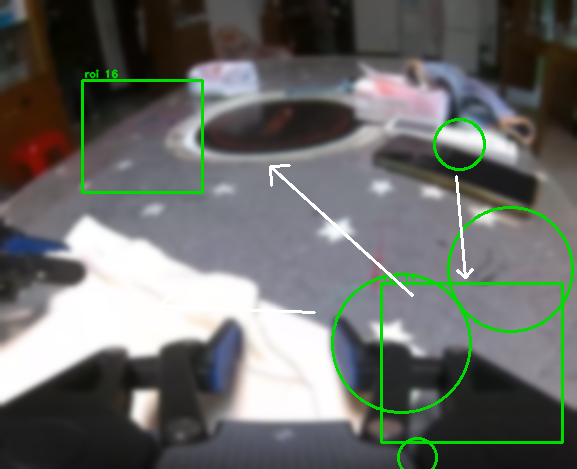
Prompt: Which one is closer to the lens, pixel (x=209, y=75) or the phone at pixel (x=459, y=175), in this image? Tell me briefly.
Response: Looks like the phone at pixel (x=459, y=175).

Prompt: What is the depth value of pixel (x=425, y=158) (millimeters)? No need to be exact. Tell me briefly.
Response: 312 mm.

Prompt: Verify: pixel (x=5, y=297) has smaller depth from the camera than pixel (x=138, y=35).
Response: yep

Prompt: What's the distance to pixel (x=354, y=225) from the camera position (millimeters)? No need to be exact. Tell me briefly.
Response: 251 mm or so.

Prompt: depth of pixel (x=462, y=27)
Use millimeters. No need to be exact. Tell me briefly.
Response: About 3232 mm.

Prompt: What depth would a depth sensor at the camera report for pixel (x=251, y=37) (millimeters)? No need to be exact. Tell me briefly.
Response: Depth: 3638 mm.

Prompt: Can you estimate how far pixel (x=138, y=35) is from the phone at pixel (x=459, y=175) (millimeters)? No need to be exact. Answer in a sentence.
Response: They're about 4522 mm apart.

